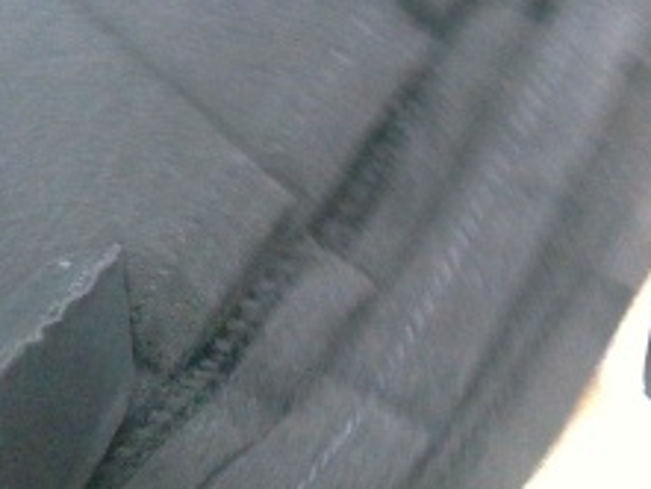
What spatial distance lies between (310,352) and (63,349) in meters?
0.047

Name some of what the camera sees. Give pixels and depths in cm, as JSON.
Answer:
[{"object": "cloth", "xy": [154, 110], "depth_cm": 14.1}]

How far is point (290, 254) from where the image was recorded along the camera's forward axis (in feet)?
0.404

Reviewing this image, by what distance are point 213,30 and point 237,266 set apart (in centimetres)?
6.3

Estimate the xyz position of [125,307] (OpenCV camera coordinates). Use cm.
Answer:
(-2.9, 0.9, 9.4)

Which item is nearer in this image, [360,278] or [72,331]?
[72,331]

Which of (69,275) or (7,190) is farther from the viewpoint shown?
(7,190)

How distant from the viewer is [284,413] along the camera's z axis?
0.349 feet

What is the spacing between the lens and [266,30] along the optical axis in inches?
5.94

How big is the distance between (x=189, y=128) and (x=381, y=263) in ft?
0.168

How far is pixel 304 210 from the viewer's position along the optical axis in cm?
12.8

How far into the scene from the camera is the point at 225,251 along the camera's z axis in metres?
0.121

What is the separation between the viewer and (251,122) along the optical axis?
0.138m

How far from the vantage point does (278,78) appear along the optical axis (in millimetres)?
144

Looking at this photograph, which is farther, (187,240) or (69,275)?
(187,240)

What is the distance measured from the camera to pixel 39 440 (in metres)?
0.070

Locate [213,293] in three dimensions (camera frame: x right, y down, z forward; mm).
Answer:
(-20, 9, 117)
